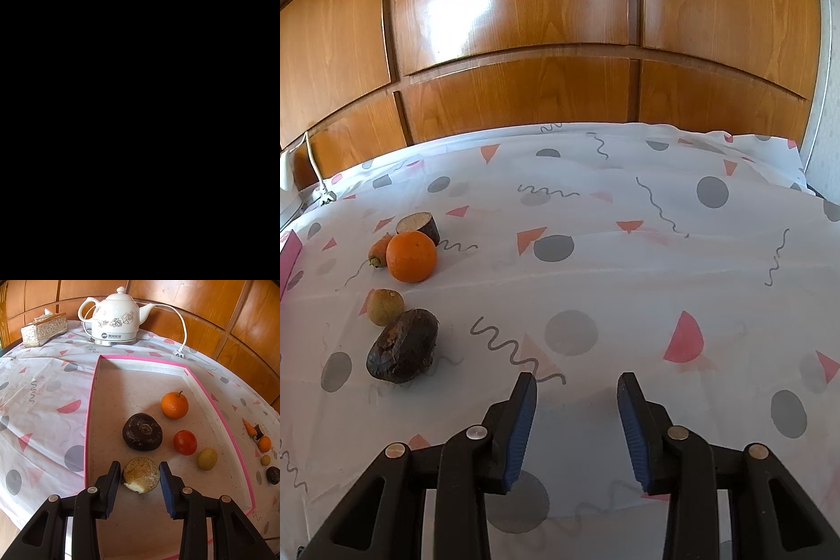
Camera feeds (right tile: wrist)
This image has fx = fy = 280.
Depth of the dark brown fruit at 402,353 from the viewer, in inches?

4.7 inches

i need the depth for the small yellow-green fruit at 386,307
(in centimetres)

15.7 centimetres

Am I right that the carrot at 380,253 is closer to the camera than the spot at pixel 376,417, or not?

no

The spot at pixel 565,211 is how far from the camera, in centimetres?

25.1 centimetres

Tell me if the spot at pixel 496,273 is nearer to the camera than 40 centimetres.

yes

